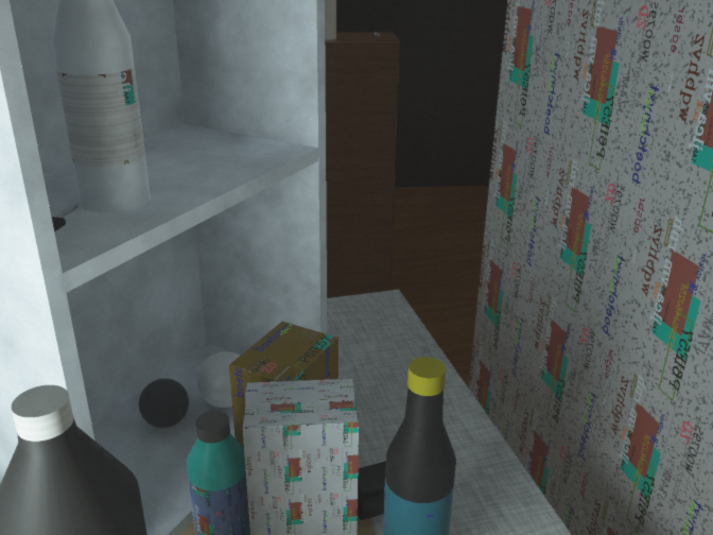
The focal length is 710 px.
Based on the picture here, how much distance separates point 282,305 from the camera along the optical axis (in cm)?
89.3

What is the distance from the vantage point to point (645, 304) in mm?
800

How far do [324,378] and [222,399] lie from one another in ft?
0.54

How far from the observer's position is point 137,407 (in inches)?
33.99

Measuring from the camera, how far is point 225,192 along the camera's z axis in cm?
64.9

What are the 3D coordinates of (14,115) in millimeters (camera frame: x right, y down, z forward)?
(-212, -94, 440)

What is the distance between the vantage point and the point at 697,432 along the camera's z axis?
0.74m

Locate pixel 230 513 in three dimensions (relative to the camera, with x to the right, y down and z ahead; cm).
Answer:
(-11.7, 22.9, 66.3)

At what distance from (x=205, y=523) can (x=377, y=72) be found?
1.51 meters

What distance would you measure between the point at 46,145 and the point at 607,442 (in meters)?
0.74

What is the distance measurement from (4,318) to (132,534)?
206mm

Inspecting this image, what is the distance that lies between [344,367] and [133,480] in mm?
541

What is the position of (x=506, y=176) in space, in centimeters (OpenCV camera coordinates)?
(22.9, -13.9, 108.8)

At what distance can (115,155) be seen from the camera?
0.58 metres

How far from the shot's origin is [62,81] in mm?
561

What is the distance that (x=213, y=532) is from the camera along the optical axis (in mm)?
668

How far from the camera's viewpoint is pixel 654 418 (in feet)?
2.65

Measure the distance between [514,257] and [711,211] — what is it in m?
0.42
